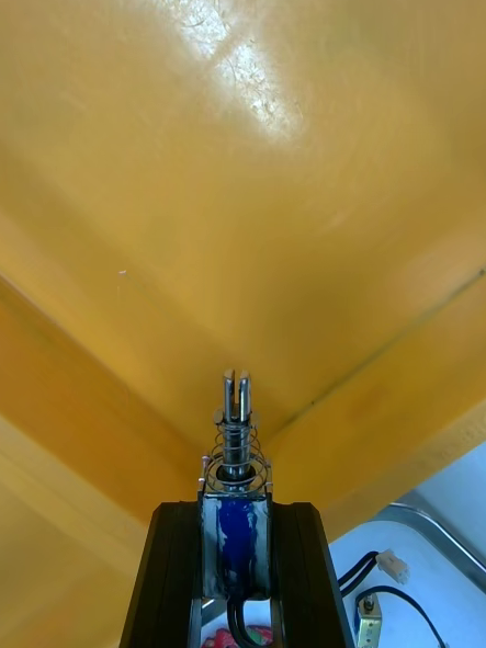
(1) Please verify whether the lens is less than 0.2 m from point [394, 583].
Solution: no
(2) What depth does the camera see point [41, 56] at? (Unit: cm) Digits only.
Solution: 17.8
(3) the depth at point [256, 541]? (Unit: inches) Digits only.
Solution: 3.7
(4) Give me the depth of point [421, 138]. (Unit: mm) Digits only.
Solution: 185
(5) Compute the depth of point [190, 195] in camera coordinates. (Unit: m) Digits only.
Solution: 0.197
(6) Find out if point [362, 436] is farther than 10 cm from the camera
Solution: yes
